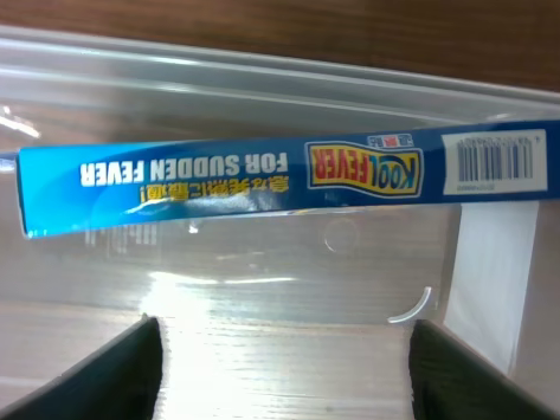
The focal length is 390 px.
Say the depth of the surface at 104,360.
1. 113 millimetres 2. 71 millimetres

2

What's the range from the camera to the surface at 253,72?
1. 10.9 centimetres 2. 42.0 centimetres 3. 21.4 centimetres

3

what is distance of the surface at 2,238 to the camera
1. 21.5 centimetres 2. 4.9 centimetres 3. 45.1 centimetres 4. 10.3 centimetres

1

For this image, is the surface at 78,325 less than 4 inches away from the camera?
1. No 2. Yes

1

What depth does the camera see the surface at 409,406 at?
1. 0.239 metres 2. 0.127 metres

1

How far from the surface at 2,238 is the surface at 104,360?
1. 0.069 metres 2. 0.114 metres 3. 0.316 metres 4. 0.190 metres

4

